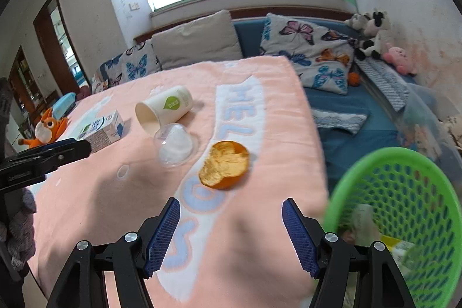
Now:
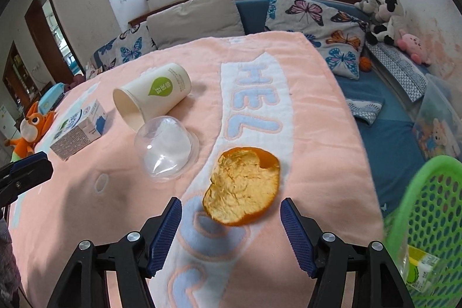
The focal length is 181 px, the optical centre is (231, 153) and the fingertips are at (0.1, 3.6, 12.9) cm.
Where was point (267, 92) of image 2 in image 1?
[249, 108]
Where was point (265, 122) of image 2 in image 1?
[244, 129]
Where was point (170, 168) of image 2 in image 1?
[178, 158]
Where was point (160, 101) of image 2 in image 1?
[171, 113]
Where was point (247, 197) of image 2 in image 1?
[227, 173]
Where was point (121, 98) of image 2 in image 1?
[143, 110]
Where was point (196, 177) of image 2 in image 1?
[195, 163]
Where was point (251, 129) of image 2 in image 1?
[234, 133]
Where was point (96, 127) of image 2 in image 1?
[117, 131]
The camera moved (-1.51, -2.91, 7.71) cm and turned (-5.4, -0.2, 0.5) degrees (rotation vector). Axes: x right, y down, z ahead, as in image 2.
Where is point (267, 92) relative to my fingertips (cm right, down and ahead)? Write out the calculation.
Match in image 1: (249, 108)
Lens distortion: too large to triangulate
Depth ≈ 21.1 cm
Right of the camera ≈ 4.5 cm
Down from the camera ≈ -7.5 cm
From the fingertips = (right, down, depth) − fingertips = (4.5, -7.5, 21.1) − (0.1, 3.6, 12.9) = (4.4, -11.1, 8.2) cm
If I closed now, would that point be between the fingertips? no
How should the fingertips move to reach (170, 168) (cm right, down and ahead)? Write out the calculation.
Match in image 1: (178, 158)
Lens distortion: small
Corrected for the turn = (178, 158) rotated by (5.4, 0.2, -0.5) degrees = (179, 141)
Disparity in y = 141 − 168 = -27 px
Pixels from centre = 141 − 153 = -12 px
Depth = (focal length × move down − pixels from centre × move ahead) ÷ disparity = (181 × (-2.91) − (-12) × 7.71) ÷ (-27) = (-526.71 − (-92.52)) ÷ (-27) = -434.19 ÷ (-27) = 16.1 cm
Right of the camera ≈ -5.6 cm
Down from the camera ≈ 1.4 cm
From the fingertips = (right, down, depth) − fingertips = (-5.6, 1.4, 16.1) − (0.1, 3.6, 12.9) = (-5.7, -2.2, 3.2) cm
If I closed now, would that point be between the fingertips? no
